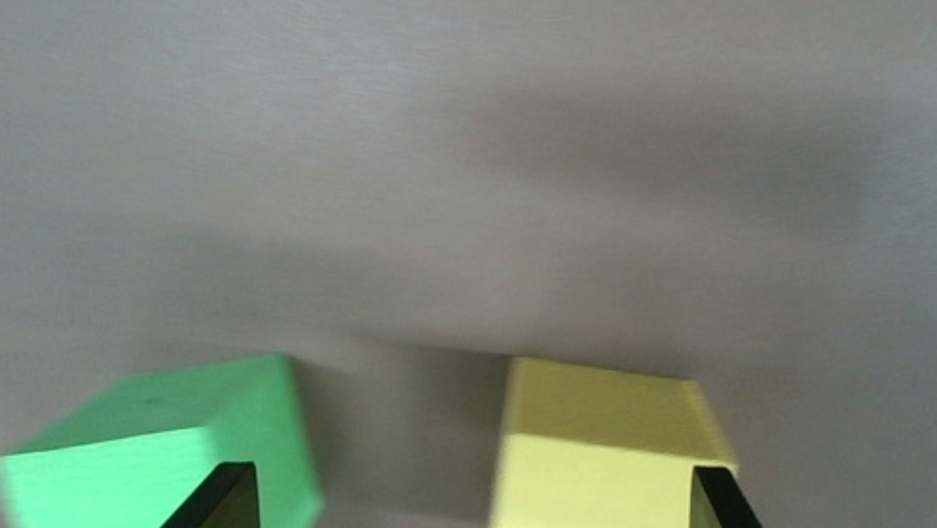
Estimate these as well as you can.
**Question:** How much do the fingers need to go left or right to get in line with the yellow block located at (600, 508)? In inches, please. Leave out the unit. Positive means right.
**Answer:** 1.3

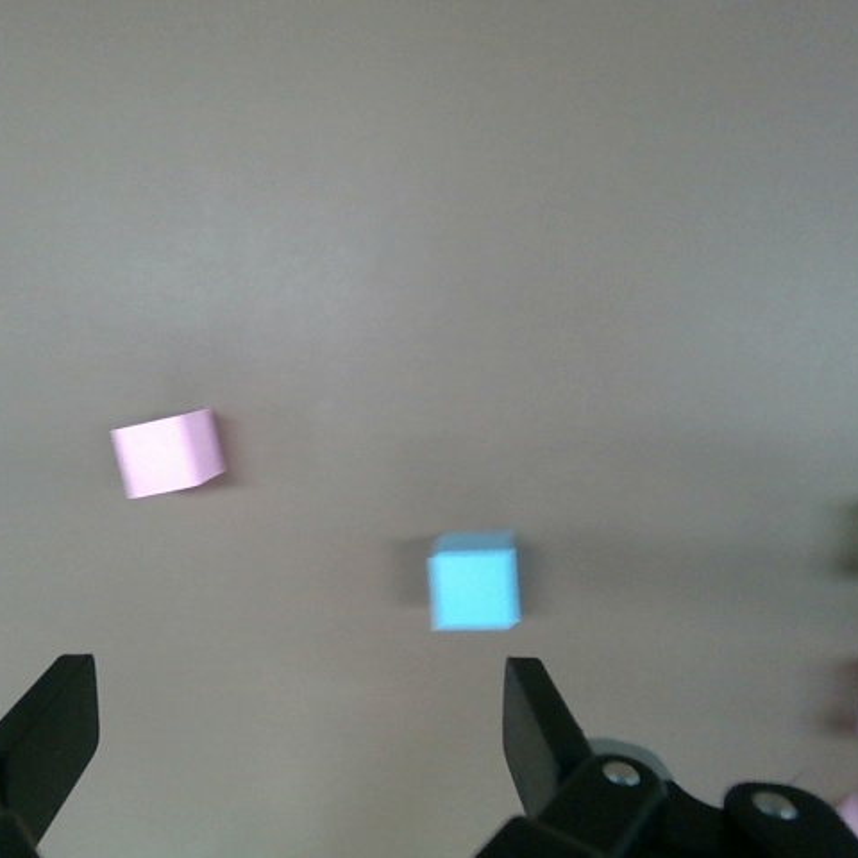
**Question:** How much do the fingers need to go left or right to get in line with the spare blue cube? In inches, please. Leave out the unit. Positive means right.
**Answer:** 4.4

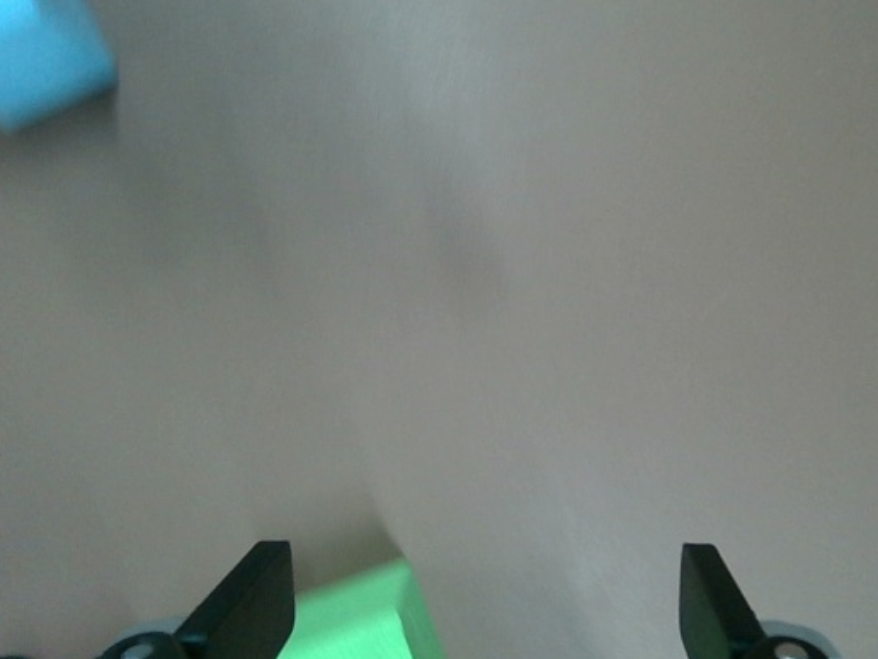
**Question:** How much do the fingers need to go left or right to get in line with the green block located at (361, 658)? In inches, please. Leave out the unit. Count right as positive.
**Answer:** -2.3

